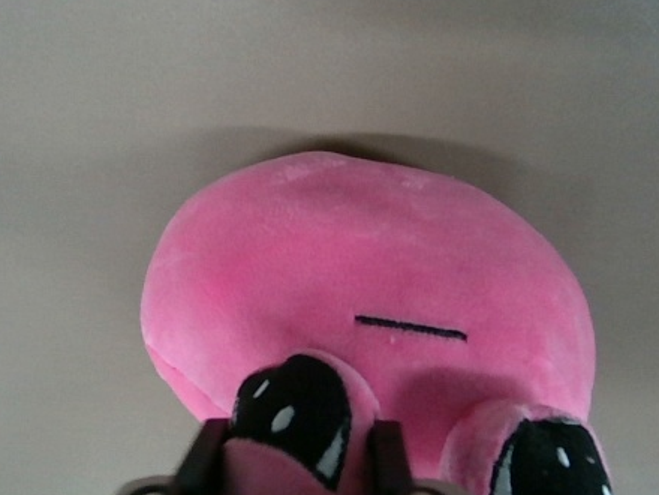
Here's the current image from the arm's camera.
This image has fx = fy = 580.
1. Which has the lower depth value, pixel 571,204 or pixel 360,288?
pixel 360,288
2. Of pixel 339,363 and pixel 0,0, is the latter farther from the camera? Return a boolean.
true
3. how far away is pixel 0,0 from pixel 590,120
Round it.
0.27 m
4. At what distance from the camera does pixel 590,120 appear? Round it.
0.27 m
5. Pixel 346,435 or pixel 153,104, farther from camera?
pixel 153,104
